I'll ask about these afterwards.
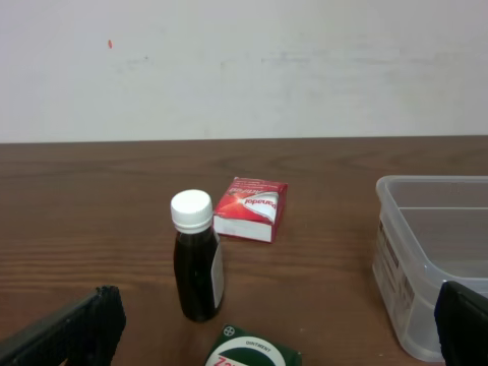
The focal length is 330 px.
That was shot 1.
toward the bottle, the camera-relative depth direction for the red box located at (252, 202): closer
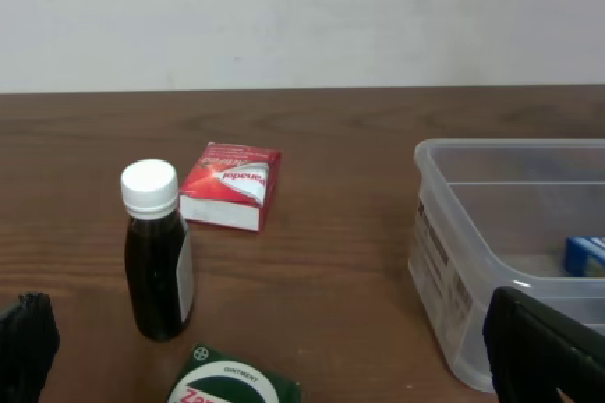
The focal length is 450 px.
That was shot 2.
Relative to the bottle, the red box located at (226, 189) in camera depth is farther.
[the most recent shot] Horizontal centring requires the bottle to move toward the right.
